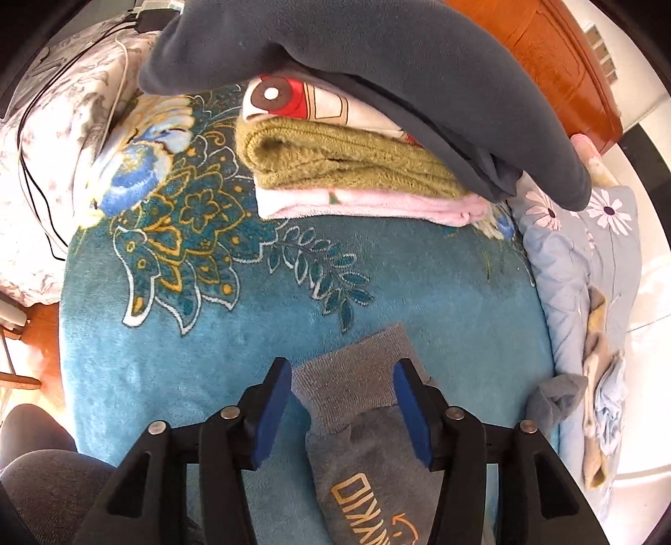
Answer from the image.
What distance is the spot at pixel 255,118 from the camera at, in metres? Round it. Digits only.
0.12
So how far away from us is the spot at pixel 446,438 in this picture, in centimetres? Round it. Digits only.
7
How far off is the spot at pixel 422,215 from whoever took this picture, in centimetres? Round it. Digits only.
28
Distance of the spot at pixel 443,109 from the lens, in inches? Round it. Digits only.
5
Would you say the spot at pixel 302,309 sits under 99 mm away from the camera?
nope
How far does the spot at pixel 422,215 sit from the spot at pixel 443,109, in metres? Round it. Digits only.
0.16
